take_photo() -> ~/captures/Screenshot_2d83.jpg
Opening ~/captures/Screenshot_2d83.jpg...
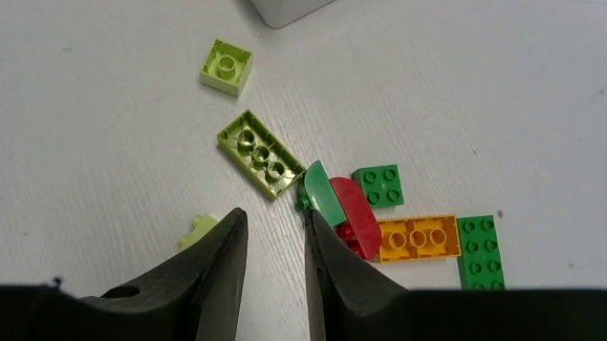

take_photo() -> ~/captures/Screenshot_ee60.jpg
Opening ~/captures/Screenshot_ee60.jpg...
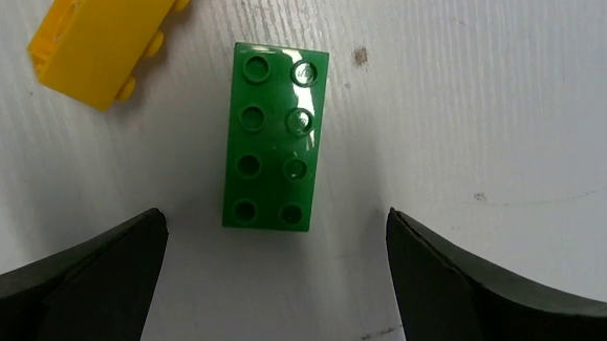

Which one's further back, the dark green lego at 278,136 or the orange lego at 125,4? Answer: The dark green lego
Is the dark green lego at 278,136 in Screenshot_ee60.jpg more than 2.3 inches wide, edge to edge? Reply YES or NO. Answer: NO
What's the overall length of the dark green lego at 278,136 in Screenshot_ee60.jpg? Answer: Approx. 2.4 inches
